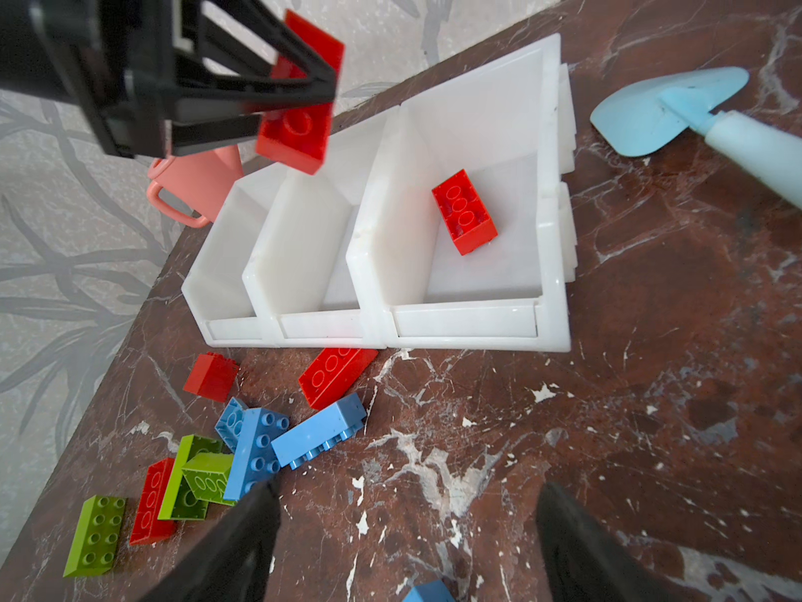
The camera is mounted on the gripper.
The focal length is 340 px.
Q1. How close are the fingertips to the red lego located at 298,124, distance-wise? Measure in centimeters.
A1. 16.1

